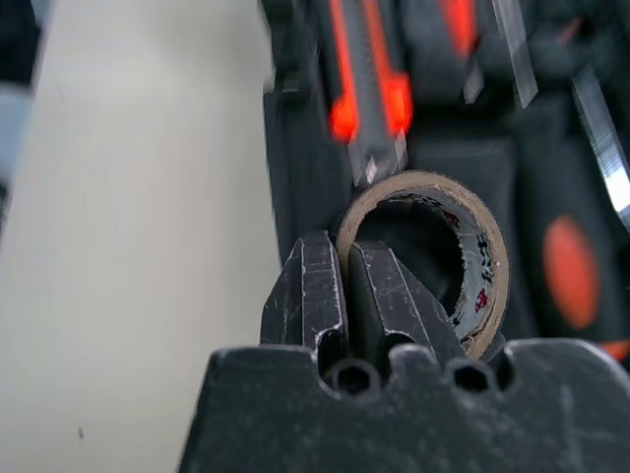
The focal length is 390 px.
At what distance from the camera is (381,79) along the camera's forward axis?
133mm

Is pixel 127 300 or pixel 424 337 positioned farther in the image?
pixel 127 300

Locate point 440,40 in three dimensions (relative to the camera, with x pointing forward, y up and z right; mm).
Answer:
(138, 69, 45)

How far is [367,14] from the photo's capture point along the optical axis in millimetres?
139

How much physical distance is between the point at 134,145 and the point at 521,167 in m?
0.144

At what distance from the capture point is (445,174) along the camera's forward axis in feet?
0.398

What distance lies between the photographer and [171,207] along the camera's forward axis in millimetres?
149

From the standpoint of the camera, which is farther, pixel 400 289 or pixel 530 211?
pixel 530 211

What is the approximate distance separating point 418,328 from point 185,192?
11.4 centimetres

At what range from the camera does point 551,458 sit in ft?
0.151

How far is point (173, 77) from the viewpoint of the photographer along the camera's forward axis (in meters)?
0.167

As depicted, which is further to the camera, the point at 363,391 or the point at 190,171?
the point at 190,171

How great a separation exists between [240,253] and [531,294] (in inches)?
3.77

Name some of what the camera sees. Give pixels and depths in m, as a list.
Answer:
- small dark grey tape roll (482, 267): 0.114 m

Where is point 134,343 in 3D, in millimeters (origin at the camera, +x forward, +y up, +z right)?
(135, -38, -63)

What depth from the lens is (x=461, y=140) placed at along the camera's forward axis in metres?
0.127

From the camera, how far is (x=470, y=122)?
5.25 inches

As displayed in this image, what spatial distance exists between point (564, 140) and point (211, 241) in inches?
5.01
